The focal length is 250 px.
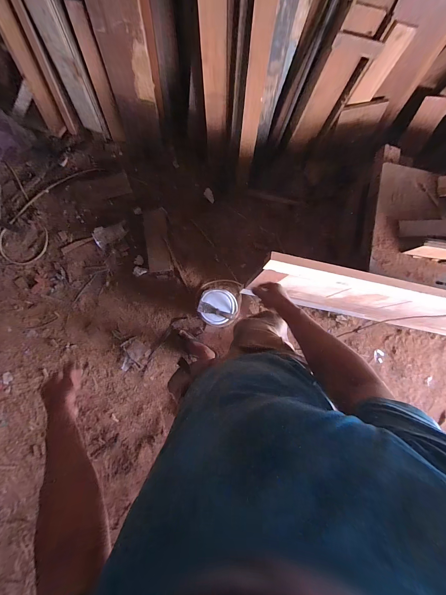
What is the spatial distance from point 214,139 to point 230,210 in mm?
365

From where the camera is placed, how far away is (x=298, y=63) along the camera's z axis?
1.02m

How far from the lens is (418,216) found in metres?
1.08

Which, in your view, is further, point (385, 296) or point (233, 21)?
point (385, 296)

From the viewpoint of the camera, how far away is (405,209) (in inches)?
42.35

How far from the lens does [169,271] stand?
4.850 feet

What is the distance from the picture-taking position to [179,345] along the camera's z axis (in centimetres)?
150.5

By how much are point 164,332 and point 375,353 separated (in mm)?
1293

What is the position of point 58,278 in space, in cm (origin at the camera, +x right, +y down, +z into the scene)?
(-97.2, -11.3, 148.8)

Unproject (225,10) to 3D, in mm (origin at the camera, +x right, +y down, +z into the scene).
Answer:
(9, -968, 852)

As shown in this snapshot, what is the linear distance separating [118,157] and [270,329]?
146.0 cm

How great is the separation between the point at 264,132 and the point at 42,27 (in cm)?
100.8

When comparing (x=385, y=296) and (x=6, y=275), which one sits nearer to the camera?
(x=385, y=296)

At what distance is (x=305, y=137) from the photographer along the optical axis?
48.73 inches

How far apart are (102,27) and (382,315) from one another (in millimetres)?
1776

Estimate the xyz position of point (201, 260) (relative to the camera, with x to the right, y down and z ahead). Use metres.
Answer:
(-0.128, -0.219, 1.515)

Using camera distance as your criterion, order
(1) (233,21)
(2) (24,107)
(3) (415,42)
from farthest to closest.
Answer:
(2) (24,107)
(3) (415,42)
(1) (233,21)

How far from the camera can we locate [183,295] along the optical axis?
1501 mm

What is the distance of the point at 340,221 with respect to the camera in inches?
54.69

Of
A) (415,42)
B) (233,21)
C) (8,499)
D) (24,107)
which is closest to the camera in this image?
(233,21)

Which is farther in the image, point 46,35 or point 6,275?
point 6,275

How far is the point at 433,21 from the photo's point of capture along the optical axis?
35.72 inches

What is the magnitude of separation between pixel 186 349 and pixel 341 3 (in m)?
1.58
